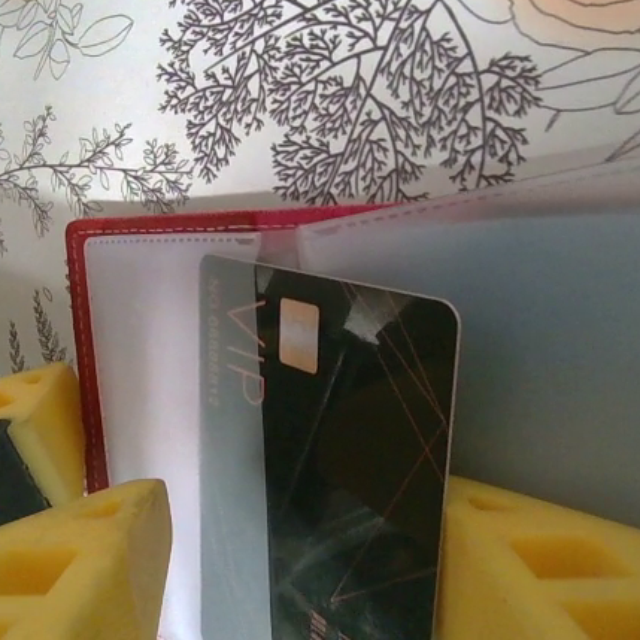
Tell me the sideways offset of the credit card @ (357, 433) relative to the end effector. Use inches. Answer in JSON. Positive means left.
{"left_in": -0.4}
